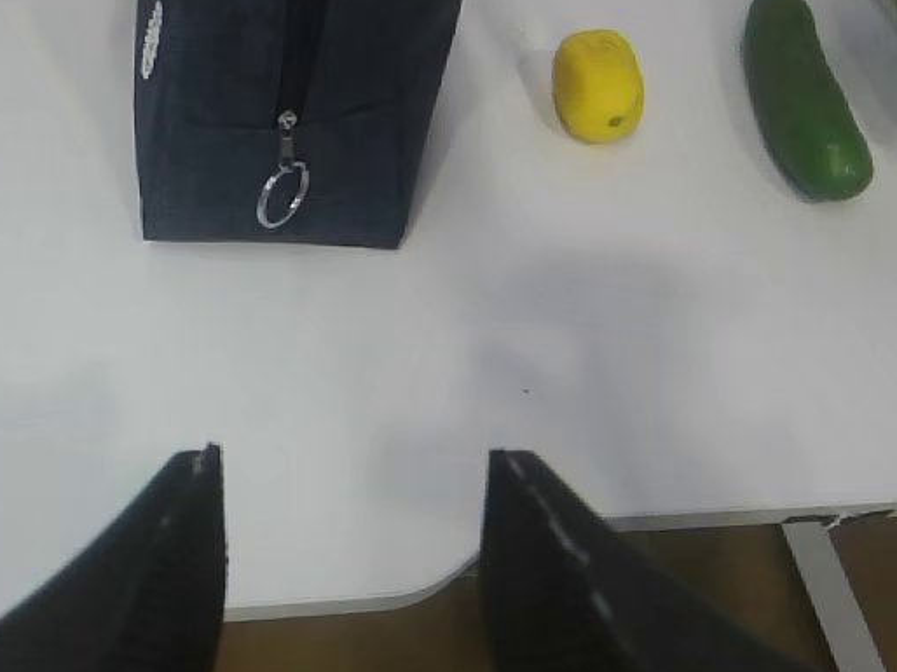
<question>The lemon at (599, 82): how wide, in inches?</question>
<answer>roughly 1.9 in</answer>
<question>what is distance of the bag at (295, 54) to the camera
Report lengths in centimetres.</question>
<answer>roughly 32.0 cm</answer>
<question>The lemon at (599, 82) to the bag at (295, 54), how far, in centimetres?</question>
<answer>roughly 21.8 cm</answer>
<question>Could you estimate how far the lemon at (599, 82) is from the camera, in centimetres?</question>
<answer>roughly 46.9 cm</answer>
